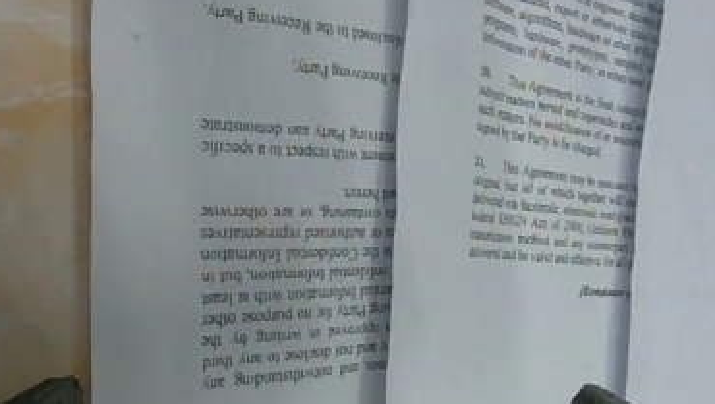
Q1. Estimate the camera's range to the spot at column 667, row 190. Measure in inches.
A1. roughly 10.0 inches

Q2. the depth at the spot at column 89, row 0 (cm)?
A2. roughly 15.2 centimeters

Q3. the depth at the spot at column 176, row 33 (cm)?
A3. roughly 16.2 centimeters

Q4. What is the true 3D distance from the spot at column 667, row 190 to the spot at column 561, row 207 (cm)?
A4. roughly 4.7 centimeters

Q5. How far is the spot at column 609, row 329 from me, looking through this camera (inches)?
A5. roughly 9.4 inches

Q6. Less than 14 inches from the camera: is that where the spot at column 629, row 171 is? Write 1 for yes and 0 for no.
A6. 1

